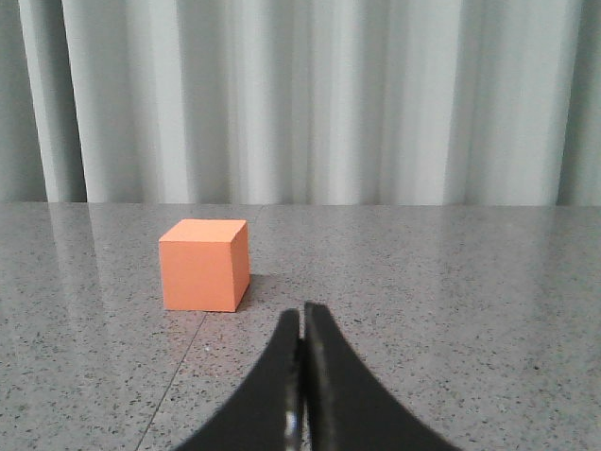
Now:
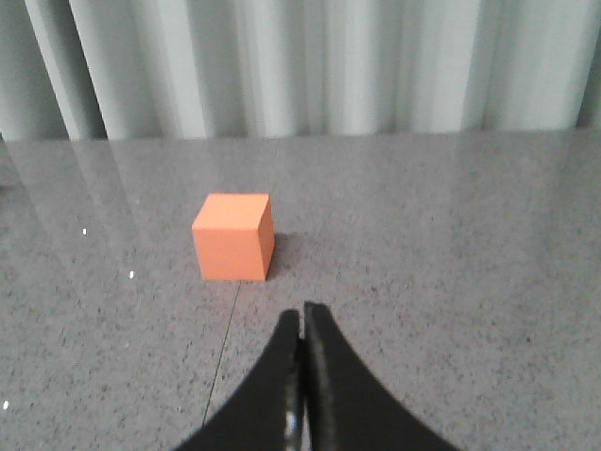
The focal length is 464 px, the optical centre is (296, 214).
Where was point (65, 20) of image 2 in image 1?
[62, 87]
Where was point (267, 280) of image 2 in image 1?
[238, 311]
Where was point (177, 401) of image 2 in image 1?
[110, 421]
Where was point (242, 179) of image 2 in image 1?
hidden
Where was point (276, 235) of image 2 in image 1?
[252, 275]
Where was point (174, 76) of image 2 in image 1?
[162, 141]
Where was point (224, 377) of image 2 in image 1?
[173, 399]
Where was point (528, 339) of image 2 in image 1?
[536, 367]
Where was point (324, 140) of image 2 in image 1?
[308, 207]
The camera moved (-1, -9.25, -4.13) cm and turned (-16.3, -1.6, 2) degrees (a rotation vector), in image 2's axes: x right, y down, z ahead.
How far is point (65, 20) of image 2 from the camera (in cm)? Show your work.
Match in image 1: (62, 87)
Lens distortion: small
Corrected for the turn = (62, 87) rotated by (16.3, 1.6, -2) degrees = (42, -59)
Shift in y = -59 − 20 = -79 px
Pixels from centre = -59 − 214 = -273 px
Depth = (focal length × move down − pixels from centre × move ahead) ÷ shift = (464 × (-9.25) − (-273) × (-4.13)) ÷ (-79) = (-4292 − 1127.49) ÷ (-79) = -5419.49 ÷ (-79) = 68.6 cm
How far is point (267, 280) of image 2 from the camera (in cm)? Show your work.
Match in image 1: (238, 311)
Lens distortion: small
Corrected for the turn = (238, 311) rotated by (16.3, 1.6, -2) degrees = (253, 179)
Shift in y = 179 − 280 = -101 px
Pixels from centre = 179 − 214 = -35 px
Depth = (focal length × move down − pixels from centre × move ahead) ÷ shift = (464 × (-9.25) − (-35) × (-4.13)) ÷ (-101) = (-4292 − 144.55) ÷ (-101) = -4436.55 ÷ (-101) = 43.9 cm
